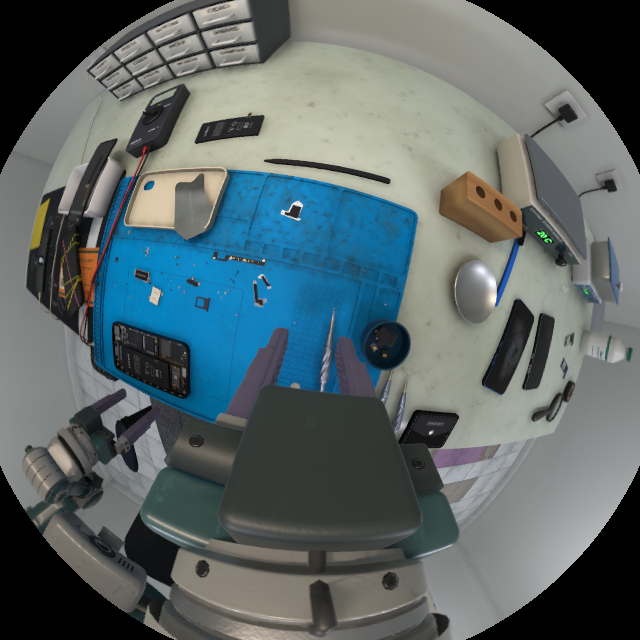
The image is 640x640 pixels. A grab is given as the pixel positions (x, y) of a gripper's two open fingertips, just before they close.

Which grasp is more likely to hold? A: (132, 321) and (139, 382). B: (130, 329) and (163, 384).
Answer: A

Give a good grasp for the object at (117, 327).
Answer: [[146, 325], [148, 387]]

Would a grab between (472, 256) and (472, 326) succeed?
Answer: Yes

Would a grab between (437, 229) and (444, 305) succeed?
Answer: No

